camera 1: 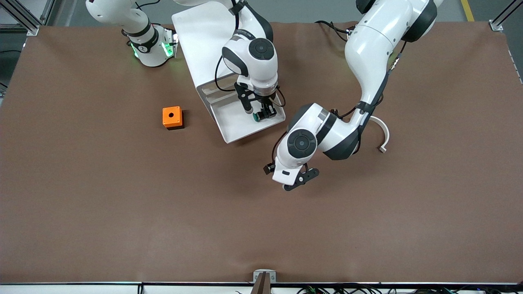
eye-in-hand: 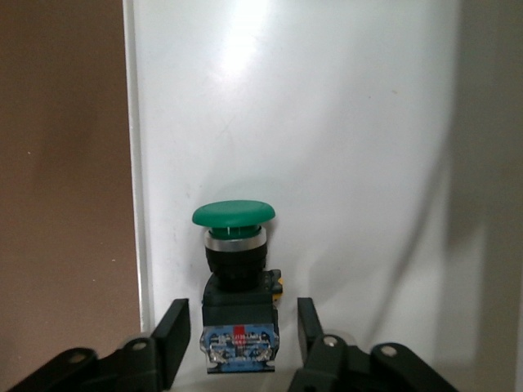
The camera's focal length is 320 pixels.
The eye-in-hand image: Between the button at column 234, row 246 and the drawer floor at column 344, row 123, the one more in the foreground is the button.
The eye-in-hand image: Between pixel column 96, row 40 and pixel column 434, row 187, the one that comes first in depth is pixel column 434, row 187.
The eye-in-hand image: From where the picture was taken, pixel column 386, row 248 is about 169 millimetres away.
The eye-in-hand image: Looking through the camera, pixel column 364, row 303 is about 172 millimetres away.
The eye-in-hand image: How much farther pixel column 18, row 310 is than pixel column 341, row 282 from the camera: 101 millimetres.
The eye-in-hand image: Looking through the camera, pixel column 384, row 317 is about 173 millimetres away.
